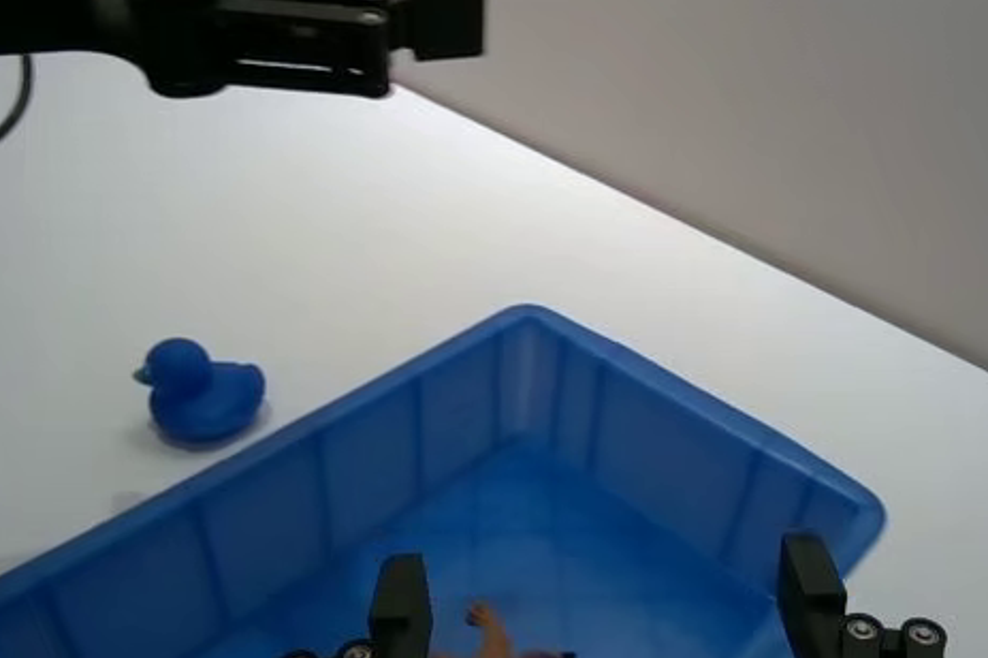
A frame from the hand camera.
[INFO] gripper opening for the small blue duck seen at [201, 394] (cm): 5.5
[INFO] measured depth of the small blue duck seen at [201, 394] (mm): 379
